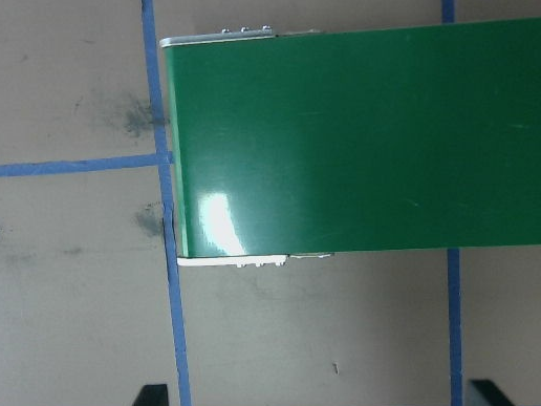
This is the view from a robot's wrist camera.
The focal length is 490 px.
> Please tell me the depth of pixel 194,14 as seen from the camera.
404 mm
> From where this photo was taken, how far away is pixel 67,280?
441 mm
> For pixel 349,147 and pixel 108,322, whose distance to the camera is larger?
pixel 108,322
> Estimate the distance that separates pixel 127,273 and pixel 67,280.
57 mm
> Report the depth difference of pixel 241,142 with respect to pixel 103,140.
-80 mm
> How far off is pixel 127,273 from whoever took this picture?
434 mm
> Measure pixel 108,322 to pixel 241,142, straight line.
220 mm
